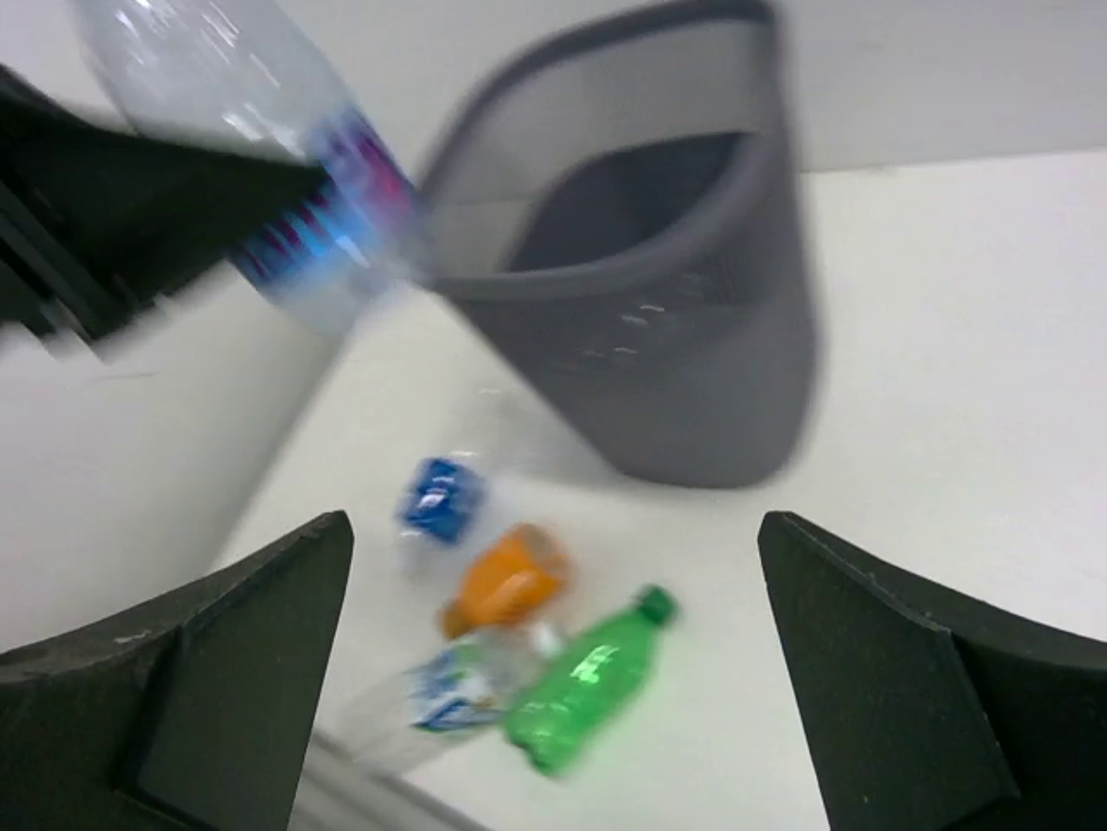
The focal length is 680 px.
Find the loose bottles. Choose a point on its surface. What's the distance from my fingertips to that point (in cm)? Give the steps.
Where the fingertips would meet: pixel (552, 527), depth: about 14.9 cm
Loose bottles: pixel (588, 684), depth: about 48.9 cm
Ahead = object depth - fingertip depth = 48.9 - 14.9 = 34.0 cm
Right of the fingertips: about 2.1 cm
Down from the fingertips: about 16.7 cm
Total distance = sqrt(ahead^2 + right^2 + down^2) = sqrt(34.0^2 + 2.1^2 + 16.7^2) = 37.9 cm
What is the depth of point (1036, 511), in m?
0.459
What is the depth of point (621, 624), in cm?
51.4
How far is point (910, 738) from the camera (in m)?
0.085
